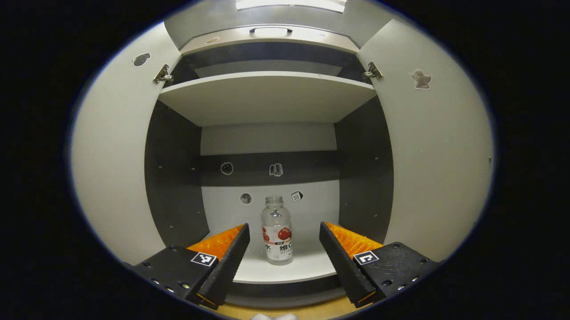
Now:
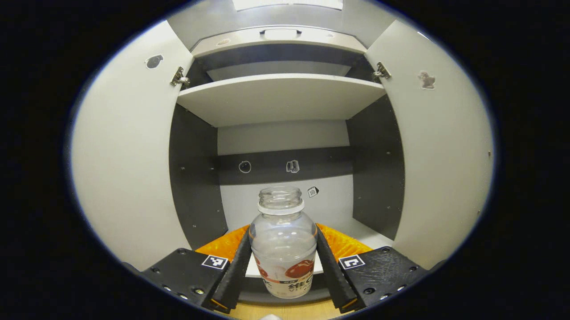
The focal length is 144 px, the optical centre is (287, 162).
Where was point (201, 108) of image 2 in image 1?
[184, 106]
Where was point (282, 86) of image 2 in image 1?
[265, 85]
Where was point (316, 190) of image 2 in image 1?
[300, 195]
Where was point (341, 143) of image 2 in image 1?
[328, 147]
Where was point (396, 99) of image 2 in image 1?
[387, 100]
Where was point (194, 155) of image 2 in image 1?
[175, 154]
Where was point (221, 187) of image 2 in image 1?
[203, 189]
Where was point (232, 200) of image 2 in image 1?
[213, 202]
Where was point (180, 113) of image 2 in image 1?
[162, 110]
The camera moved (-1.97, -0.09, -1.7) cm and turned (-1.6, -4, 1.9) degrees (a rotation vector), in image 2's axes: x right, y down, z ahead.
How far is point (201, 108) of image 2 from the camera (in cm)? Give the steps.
Match in image 1: (184, 106)
Lens distortion: too large to triangulate
Depth ≈ 27.4 cm
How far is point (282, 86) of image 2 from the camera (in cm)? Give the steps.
Match in image 1: (265, 85)
Lens distortion: too large to triangulate
Depth ≈ 24.4 cm
